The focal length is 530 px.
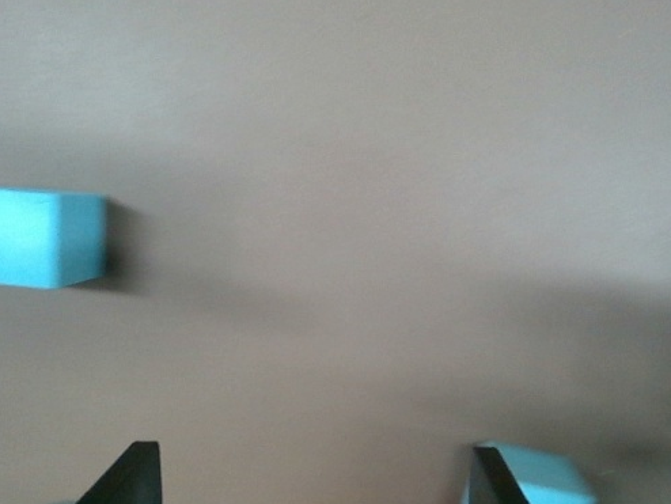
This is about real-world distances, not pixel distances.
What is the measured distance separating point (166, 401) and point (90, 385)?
61mm

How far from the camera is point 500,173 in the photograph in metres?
0.37

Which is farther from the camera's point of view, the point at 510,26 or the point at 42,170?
the point at 42,170

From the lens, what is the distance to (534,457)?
1.251ft

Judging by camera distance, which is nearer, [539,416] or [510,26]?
[510,26]

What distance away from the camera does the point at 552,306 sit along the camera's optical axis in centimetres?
37.8

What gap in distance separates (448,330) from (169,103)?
259 millimetres

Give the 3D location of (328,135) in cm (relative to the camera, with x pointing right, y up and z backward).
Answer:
(-0.5, 8.2, -37.5)

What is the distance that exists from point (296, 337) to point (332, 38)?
0.21m

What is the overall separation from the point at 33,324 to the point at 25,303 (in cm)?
1.7

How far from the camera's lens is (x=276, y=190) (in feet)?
1.25

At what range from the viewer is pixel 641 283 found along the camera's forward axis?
37.2 centimetres

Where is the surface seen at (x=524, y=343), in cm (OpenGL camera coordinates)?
(14.0, -6.7, -38.3)

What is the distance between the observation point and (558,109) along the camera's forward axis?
363mm

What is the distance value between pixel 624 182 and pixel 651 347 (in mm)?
123

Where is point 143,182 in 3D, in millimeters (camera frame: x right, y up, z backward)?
(-139, 50, -387)

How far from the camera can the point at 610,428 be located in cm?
38.6

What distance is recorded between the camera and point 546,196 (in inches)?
14.56

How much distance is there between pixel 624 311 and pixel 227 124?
0.32 meters

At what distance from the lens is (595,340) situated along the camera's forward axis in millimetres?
379
